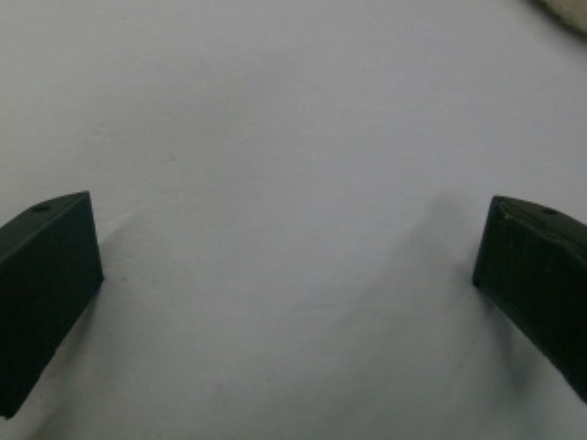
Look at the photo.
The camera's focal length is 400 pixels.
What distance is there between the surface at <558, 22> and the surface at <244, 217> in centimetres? 13.6 cm.
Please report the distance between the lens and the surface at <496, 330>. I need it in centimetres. 10.0 cm.
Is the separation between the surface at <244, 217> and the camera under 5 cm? No.
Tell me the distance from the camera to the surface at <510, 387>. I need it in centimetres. 9.4 cm.
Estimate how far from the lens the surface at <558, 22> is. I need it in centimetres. 15.0 cm.
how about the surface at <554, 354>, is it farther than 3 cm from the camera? Yes.
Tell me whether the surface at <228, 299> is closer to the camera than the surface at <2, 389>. No.
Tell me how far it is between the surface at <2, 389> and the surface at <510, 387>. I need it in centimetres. 10.2 cm.
